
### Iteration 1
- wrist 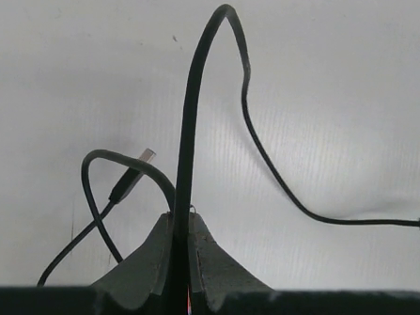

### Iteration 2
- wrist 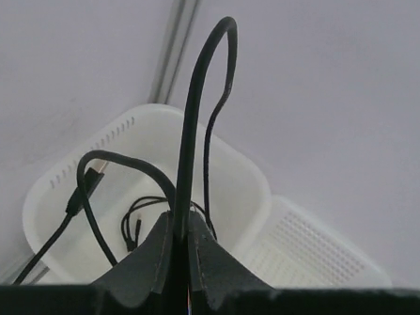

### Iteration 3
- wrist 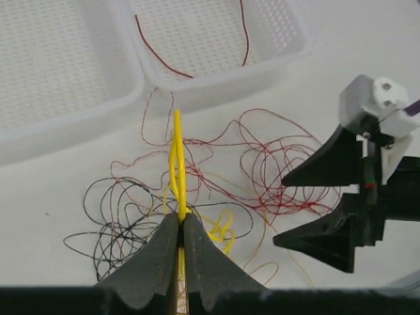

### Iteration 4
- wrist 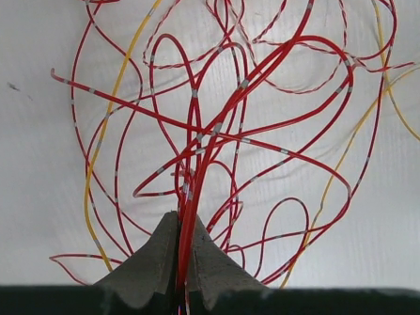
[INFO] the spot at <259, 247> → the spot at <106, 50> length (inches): 7.1
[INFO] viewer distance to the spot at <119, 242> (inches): 10.3
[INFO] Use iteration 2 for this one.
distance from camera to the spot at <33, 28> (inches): 12.8
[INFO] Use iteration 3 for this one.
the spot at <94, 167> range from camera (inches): 21.6
